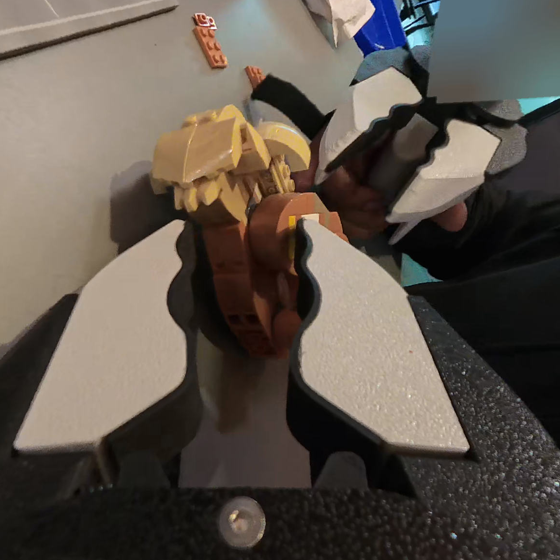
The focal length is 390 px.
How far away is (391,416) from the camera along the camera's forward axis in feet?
0.228

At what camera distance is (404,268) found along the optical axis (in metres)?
0.462

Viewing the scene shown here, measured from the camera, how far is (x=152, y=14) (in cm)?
18.9

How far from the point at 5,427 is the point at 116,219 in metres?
0.097

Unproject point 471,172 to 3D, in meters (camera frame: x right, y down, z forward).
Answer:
(0.084, -0.050, 0.181)

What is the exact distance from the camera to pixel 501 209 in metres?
0.408

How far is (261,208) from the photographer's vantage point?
146 millimetres

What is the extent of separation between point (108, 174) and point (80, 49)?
0.181ft

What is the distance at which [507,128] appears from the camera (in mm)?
222

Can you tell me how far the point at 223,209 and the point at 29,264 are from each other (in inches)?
2.51

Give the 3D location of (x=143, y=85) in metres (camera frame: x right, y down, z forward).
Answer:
(-0.066, -0.093, 0.173)

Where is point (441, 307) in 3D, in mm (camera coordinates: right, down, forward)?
(136, 21, 354)

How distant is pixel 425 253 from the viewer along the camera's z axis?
1.372 ft

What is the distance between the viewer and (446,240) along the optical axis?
39.5cm

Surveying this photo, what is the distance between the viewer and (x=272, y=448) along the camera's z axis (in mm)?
187
